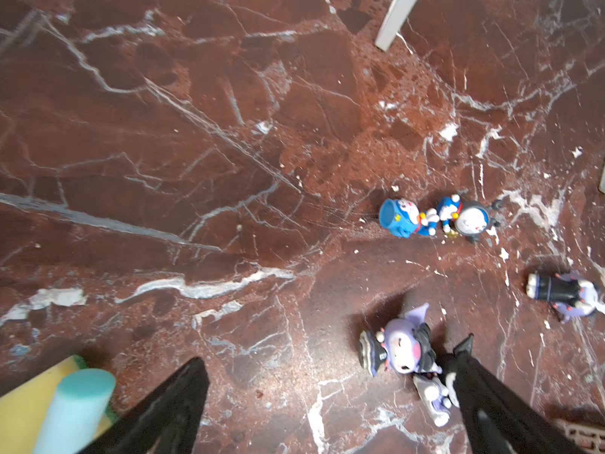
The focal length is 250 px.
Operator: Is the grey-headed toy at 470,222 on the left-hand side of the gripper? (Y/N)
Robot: N
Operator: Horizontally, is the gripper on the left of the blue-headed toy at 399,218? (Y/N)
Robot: Y
